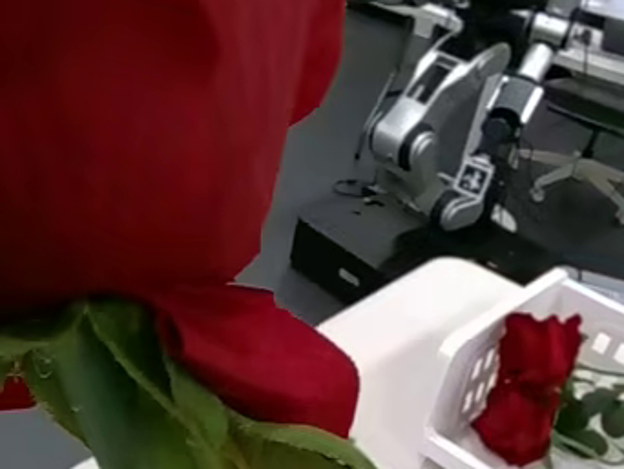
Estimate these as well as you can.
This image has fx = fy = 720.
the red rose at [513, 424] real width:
6.8 centimetres
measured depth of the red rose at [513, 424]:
67.7 centimetres
